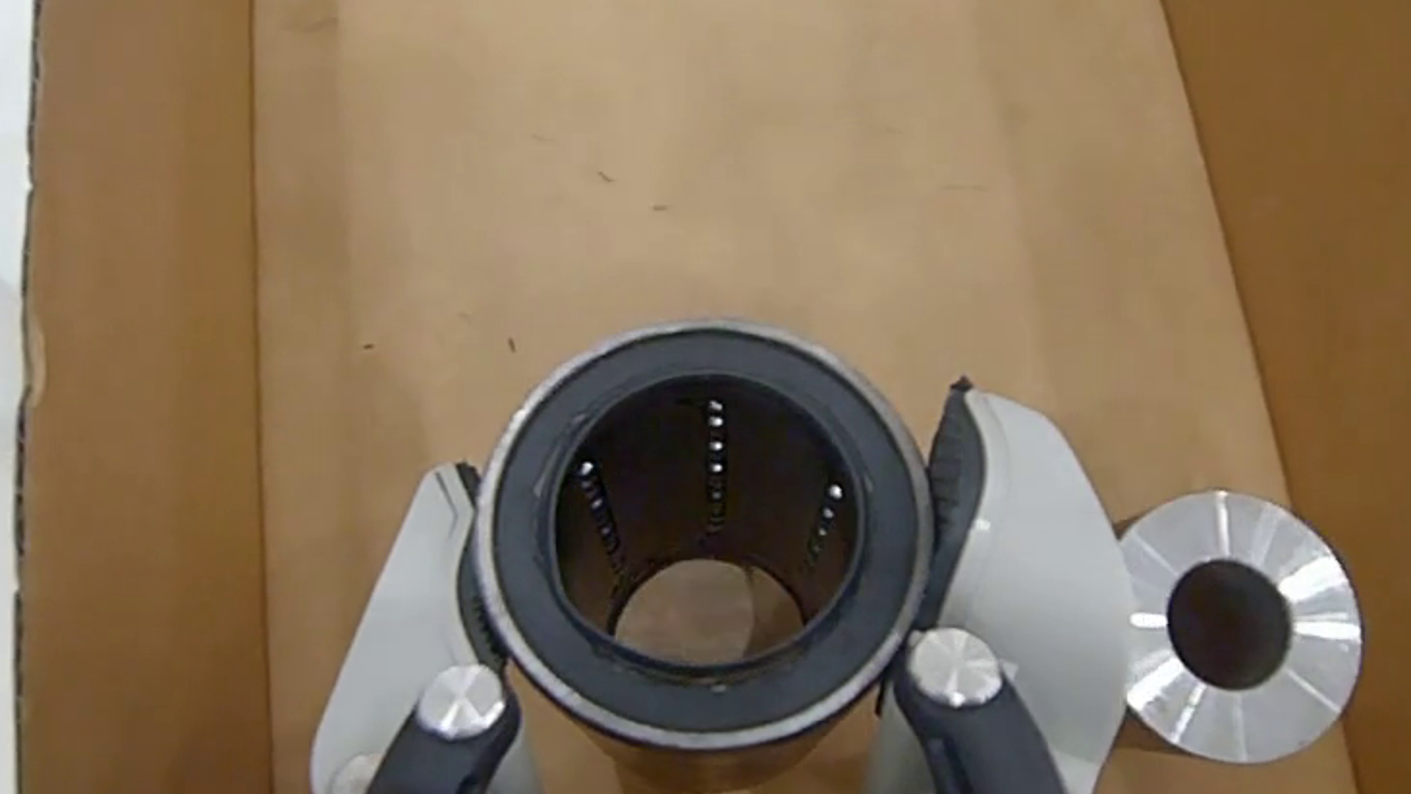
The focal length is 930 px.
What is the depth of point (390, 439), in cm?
18.0
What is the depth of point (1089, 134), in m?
0.200
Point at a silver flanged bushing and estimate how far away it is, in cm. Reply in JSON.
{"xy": [1236, 630], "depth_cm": 13.4}
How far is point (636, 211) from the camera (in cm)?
19.2
